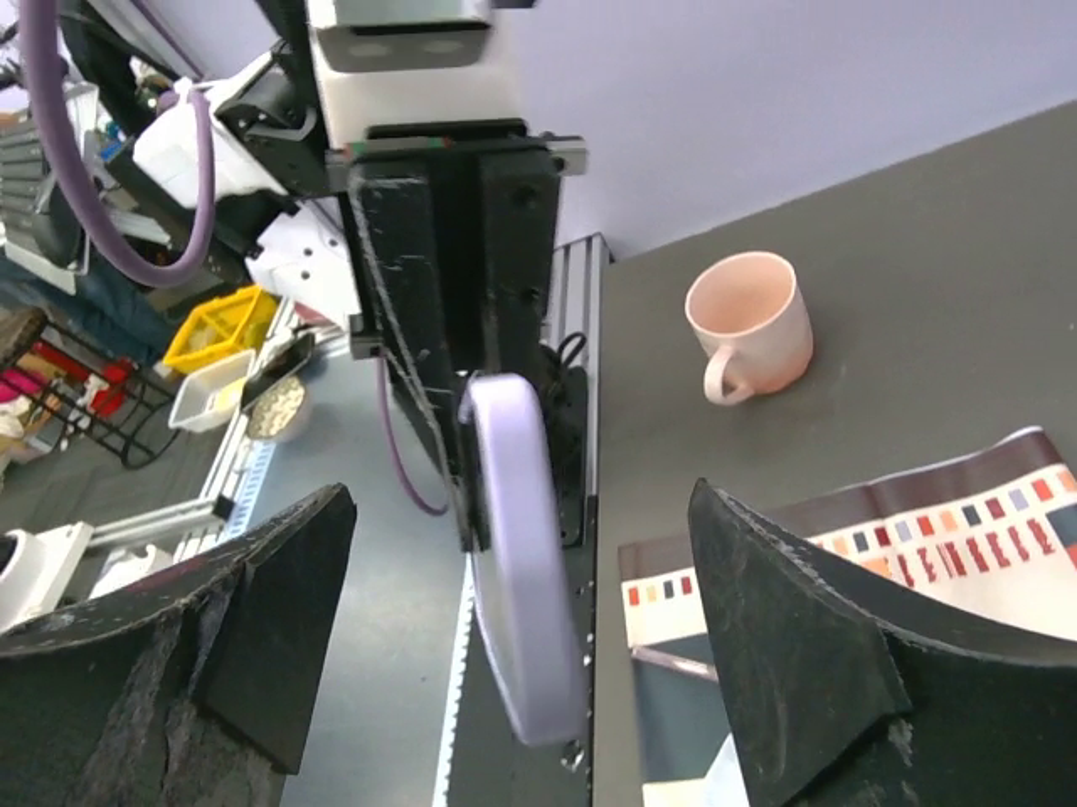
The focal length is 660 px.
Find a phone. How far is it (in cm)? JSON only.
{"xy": [522, 557], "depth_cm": 12.2}
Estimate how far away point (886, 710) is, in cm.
6.8
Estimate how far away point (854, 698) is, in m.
0.07
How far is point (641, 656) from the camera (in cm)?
48.1
